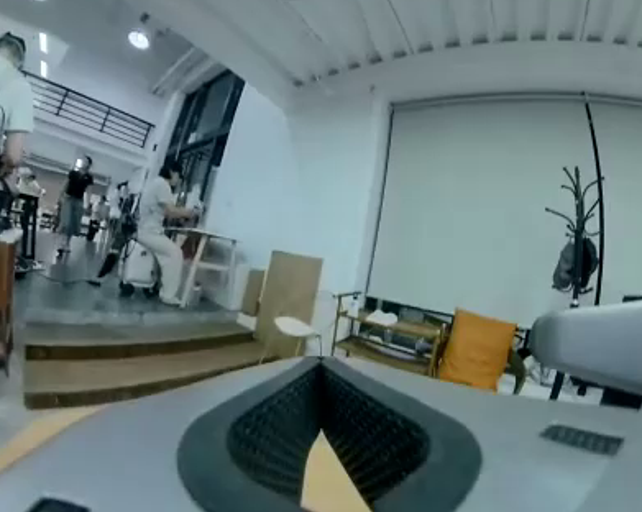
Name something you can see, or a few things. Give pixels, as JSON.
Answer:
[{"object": "table", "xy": [28, 442]}]

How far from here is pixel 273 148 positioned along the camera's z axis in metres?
2.705

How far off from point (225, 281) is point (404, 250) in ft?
5.976

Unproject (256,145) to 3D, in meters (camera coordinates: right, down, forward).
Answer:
(-0.808, -1.389, 2.886)

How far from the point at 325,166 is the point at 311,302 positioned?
127.1cm

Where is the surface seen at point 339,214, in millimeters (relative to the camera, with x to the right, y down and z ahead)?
(157, -364, 2132)

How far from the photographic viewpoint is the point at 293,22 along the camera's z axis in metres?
1.580

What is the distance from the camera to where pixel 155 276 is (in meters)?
2.208

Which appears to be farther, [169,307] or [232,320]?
[232,320]

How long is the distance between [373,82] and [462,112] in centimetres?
84.8

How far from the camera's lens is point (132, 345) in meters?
1.370

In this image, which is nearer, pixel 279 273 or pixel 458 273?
pixel 458 273

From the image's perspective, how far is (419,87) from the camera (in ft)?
6.088

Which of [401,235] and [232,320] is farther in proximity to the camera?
[232,320]

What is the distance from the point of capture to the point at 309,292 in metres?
2.157

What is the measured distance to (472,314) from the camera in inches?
56.58

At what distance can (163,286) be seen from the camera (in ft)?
6.948

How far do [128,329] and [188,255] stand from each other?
114.2 centimetres
